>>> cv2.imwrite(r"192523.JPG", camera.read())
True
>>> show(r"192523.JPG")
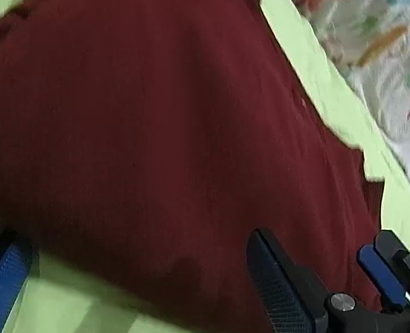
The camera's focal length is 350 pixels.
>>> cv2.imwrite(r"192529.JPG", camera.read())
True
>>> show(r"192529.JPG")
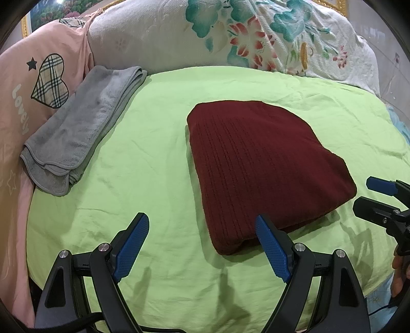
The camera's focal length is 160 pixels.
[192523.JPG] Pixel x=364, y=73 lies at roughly 22.8 in from the camera.
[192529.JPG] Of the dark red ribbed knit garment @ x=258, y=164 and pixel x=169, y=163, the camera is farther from pixel x=169, y=163.
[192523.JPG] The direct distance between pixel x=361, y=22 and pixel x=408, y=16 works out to 4.2 in.
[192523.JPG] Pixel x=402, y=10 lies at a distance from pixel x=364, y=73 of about 5.5 in.
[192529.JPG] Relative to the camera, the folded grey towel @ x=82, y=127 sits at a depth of 12.4 in.
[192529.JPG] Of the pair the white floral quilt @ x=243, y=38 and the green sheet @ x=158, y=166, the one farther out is the white floral quilt.
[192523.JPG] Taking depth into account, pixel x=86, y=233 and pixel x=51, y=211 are 0.6 in apart.
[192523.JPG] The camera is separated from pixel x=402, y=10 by 19.1 in.
